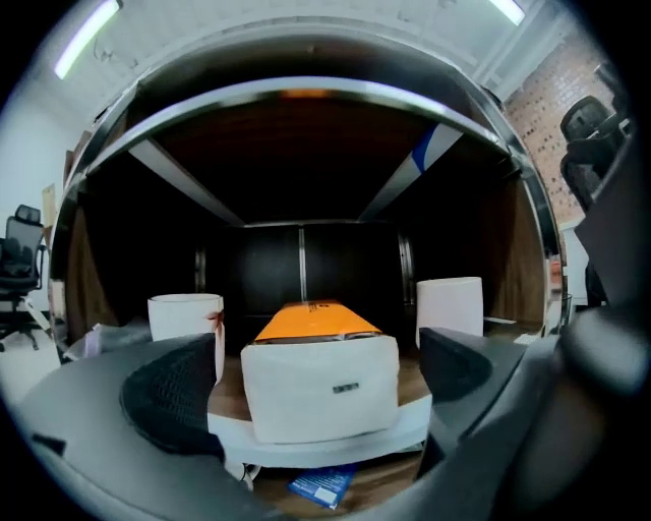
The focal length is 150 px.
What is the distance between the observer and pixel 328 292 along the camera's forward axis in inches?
18.81

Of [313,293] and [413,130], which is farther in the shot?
[313,293]

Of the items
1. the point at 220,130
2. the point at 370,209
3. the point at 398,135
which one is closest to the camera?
the point at 220,130

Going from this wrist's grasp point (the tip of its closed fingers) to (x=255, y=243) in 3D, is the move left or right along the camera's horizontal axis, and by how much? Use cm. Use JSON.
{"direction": "left", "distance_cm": 23.3}

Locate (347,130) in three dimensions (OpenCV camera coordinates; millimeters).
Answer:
(29, -163, 160)

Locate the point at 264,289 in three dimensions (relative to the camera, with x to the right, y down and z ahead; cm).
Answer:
(-18.8, 9.7, 46.4)

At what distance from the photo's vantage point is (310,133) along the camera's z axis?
0.165 metres

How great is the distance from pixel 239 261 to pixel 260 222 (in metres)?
0.147

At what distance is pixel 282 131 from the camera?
0.157 meters

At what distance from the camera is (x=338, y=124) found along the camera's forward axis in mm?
150

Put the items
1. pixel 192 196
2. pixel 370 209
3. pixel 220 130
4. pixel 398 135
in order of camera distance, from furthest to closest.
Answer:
pixel 370 209
pixel 192 196
pixel 398 135
pixel 220 130

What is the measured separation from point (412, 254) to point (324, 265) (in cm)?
30.1

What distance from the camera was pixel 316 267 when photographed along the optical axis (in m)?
0.486

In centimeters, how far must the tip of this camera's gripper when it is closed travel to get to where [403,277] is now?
46.8

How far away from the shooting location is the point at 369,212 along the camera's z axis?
0.451 meters

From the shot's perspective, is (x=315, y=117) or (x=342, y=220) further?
(x=342, y=220)

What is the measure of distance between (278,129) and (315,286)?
1.344 feet

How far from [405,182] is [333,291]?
1.180 feet

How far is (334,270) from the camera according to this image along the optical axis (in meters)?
0.489

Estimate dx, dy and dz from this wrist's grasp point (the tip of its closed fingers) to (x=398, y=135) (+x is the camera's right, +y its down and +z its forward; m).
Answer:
(0.091, -0.220, 0.052)

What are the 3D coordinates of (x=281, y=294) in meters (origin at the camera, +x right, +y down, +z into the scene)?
(-0.135, 0.112, 0.466)

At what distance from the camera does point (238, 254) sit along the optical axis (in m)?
0.470

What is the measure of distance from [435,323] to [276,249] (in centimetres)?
45.2

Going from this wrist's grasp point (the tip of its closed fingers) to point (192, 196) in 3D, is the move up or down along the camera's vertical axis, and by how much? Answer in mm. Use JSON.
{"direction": "up", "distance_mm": 193}

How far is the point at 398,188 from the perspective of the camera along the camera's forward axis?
312mm

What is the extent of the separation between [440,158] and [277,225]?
0.464m

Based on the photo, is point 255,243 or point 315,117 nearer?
point 315,117
